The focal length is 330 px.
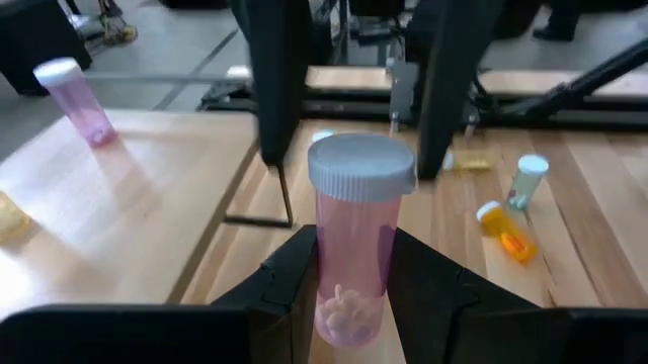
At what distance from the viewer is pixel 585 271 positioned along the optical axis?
11.99 inches

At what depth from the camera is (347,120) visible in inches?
20.34

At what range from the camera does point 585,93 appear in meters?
0.41

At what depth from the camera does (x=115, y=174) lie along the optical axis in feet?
0.77

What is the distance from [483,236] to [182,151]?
30.1 cm

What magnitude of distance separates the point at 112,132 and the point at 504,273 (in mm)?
371

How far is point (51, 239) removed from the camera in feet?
0.64

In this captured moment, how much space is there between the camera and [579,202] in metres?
0.36

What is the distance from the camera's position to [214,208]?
203 millimetres

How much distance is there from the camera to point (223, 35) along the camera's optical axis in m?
3.15

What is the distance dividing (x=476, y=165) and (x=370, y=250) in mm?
376

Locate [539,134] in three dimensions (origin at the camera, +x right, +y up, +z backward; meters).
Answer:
(0.297, 0.069, -0.453)

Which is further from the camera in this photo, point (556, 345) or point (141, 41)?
point (141, 41)

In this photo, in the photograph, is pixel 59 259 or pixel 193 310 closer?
pixel 193 310

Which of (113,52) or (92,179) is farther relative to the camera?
(113,52)

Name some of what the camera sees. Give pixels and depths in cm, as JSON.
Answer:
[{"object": "pink bottle", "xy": [354, 228], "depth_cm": 8.5}]

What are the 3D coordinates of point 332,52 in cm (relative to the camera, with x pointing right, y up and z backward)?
(4.3, 88.2, -217.5)

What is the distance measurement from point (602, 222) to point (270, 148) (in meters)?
0.40
